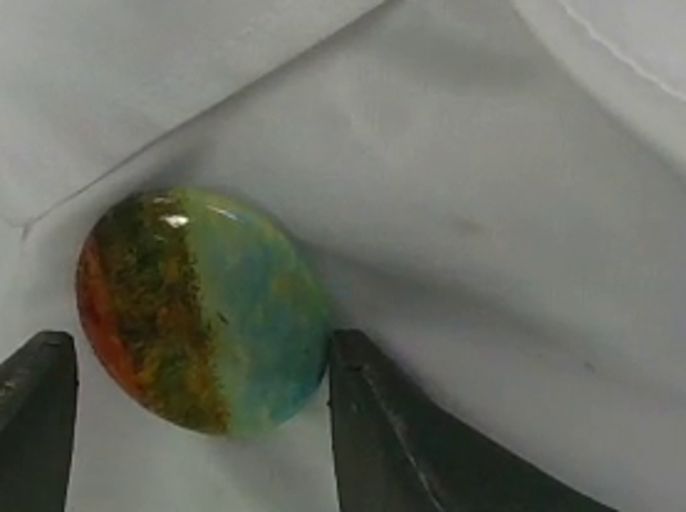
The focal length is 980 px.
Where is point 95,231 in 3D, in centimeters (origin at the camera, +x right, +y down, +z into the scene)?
(-3.9, -0.4, 15.0)

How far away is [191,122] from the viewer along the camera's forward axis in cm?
14.7

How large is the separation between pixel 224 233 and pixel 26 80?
44 mm

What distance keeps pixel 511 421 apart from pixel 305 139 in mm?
51

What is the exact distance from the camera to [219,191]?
149 millimetres

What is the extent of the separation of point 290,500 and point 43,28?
8.9 centimetres

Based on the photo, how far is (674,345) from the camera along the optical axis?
0.134 metres

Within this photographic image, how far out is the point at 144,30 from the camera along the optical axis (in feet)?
0.469

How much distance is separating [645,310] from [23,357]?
0.273ft

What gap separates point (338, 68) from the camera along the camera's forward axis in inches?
5.33

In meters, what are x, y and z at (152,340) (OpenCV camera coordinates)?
(-0.030, 0.013, 0.149)

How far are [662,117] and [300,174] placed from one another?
5.0cm

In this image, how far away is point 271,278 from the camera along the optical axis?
14.4cm

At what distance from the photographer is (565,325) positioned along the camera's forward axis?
13.8 cm

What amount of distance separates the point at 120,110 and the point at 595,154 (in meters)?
0.072

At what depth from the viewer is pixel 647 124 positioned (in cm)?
12.4

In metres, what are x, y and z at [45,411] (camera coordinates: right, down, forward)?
(-0.038, 0.020, 0.120)

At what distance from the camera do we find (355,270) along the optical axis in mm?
146
